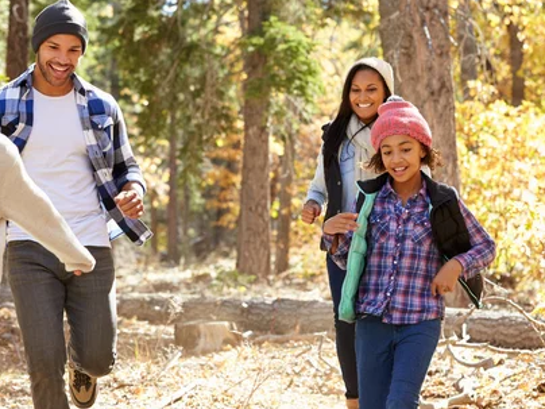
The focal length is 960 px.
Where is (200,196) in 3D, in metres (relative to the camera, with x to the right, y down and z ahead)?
(-3.01, -0.34, 40.16)

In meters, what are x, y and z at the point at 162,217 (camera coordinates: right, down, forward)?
(-5.24, 0.64, 45.75)

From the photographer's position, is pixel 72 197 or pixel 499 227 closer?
pixel 72 197

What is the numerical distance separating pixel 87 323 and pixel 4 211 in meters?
1.07

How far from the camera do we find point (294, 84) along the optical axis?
52.2 feet

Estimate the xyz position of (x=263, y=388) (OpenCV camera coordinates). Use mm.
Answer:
(-77, 1610, 8434)

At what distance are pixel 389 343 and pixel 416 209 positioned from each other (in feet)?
2.21

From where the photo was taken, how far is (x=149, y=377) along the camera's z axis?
27.8 feet

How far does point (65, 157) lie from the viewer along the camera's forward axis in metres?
4.85

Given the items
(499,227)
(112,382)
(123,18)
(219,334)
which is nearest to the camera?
(112,382)

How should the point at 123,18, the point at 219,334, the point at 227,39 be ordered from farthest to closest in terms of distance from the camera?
the point at 227,39 > the point at 123,18 > the point at 219,334

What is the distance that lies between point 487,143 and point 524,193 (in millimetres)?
1936

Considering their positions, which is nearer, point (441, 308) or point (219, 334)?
point (441, 308)

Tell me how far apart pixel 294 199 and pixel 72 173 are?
2479 cm

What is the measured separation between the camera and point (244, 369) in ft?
30.1

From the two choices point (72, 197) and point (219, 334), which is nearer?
point (72, 197)

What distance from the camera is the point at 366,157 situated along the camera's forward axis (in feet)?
18.9

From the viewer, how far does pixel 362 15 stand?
20.0 metres

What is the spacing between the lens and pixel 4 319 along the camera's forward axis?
1195 centimetres

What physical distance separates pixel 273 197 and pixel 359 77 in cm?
2965

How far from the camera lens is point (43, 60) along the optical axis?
4931 mm

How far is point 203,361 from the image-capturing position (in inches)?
389

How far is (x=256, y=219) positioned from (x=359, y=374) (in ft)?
45.1
